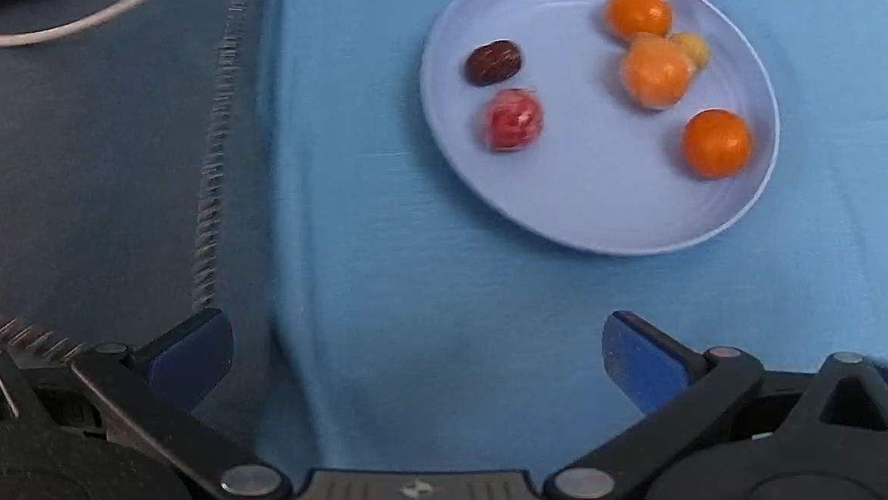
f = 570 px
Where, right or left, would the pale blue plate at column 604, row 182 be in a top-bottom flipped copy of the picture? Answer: right
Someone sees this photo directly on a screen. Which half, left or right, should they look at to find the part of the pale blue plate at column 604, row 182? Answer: right
